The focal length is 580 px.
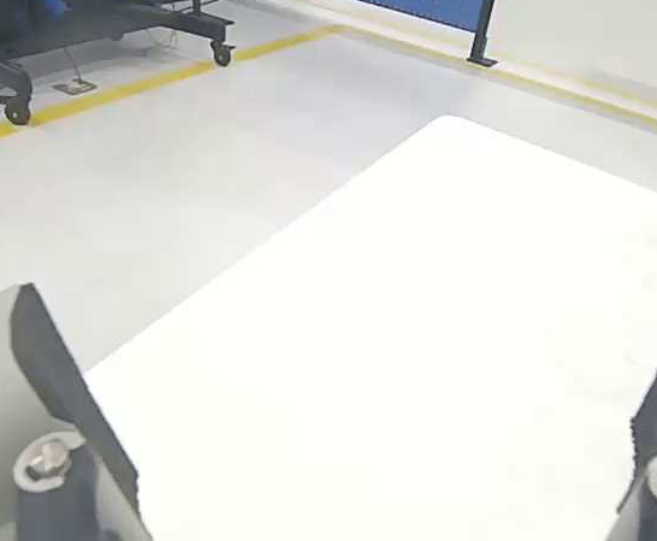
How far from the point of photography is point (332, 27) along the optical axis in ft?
11.068

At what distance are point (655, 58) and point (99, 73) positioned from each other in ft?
8.249

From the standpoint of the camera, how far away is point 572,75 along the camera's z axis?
2.939m

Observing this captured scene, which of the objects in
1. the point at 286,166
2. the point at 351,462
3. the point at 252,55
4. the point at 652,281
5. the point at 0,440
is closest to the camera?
the point at 0,440

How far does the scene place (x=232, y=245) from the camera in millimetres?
1513

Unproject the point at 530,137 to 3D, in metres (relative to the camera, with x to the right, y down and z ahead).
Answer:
(0.851, -0.563, 2.400)

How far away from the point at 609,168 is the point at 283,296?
7.192 ft

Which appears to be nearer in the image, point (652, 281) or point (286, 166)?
point (652, 281)

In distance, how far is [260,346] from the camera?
379 millimetres

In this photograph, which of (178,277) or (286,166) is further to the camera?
(286,166)

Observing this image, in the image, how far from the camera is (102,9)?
2.438m

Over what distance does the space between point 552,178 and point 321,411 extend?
1.493 ft

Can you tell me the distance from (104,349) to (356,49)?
2370 millimetres

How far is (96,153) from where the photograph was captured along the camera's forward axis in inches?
72.25

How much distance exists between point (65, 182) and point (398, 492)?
5.315ft

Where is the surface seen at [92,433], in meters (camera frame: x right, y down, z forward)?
(-0.038, 0.027, 0.095)

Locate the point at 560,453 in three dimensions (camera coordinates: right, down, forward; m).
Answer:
(0.143, 0.114, 0.341)

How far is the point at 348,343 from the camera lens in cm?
39.5

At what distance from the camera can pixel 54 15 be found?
231.7 cm

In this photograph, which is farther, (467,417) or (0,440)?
(467,417)

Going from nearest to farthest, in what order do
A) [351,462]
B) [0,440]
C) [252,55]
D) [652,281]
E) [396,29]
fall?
[0,440] → [351,462] → [652,281] → [252,55] → [396,29]

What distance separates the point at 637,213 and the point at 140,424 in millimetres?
561

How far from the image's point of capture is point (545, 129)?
2.490m
